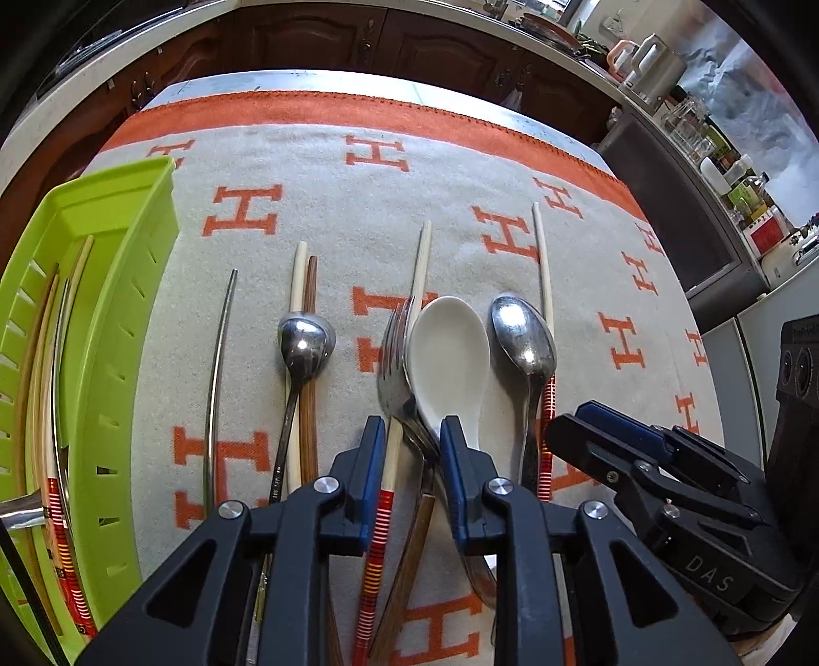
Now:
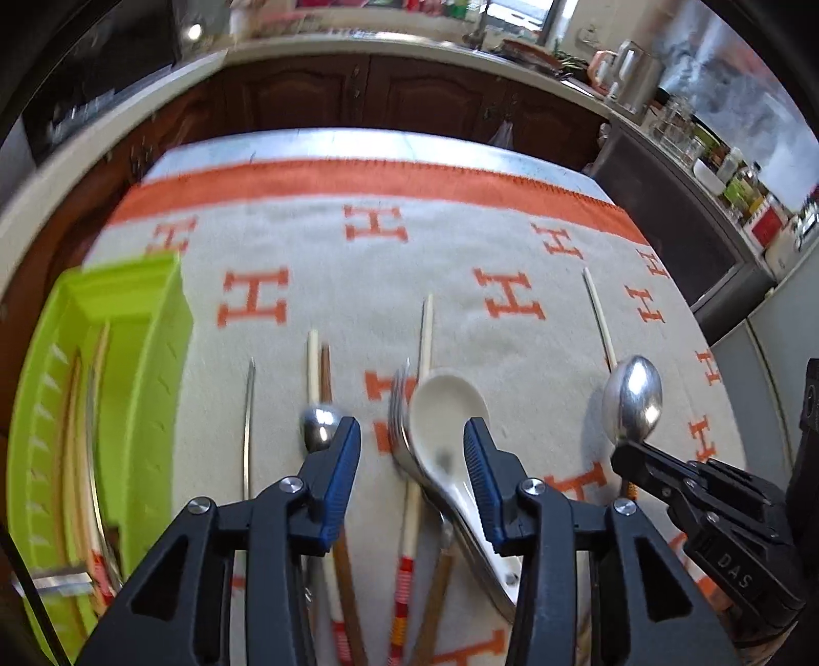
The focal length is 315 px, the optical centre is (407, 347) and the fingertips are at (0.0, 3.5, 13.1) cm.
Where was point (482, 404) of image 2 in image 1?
[478, 340]
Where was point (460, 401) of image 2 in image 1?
[457, 337]
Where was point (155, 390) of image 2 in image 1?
[127, 294]
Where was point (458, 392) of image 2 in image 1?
[456, 329]
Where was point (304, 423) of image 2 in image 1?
[283, 334]
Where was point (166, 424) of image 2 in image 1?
[136, 332]
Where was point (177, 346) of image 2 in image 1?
[158, 253]
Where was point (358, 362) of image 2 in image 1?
[346, 277]
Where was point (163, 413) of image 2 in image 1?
[133, 319]
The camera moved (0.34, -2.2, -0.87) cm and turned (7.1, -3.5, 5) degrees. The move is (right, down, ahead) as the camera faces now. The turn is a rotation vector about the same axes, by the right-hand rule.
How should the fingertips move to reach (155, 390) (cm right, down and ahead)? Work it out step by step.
Match in image 1: (127, 294)
Lens distortion: too large to triangulate
Depth by eye ~ 11.2 cm
Right of the camera ~ -11.9 cm
Down from the camera ~ 2.0 cm
Offset = (right, down, depth) - fingertips = (-11.9, 2.0, 11.2) - (0.0, 3.5, 13.1) = (-11.9, -1.5, -1.9) cm
Between the fingers? no
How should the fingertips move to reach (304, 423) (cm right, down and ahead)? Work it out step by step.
Match in image 1: (283, 334)
Lens distortion: too large to triangulate
Depth by eye ~ 14.0 cm
Right of the camera ~ -4.9 cm
Down from the camera ~ 3.6 cm
Offset = (right, down, depth) - fingertips = (-4.9, 3.6, 14.0) - (0.0, 3.5, 13.1) = (-4.9, 0.1, 0.9) cm
Between the fingers? maybe
